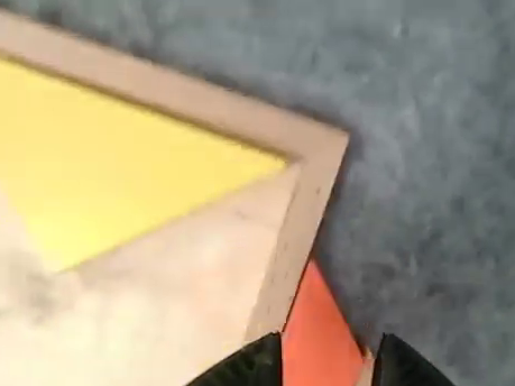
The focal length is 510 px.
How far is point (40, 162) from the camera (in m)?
0.136
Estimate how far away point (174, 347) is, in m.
0.154
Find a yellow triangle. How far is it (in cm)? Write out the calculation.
Pixel: (94, 168)
Opposite edges: (62, 269), (120, 100)
Size in the image = √((120 - 62)² + (269 - 100)²) = 179 px
Actual size ≈ 4.9 cm
Depth = focal length · actual size / size in the image = 510 · 4.9 / 179 = 14.0 cm
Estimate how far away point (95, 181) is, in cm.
13.7
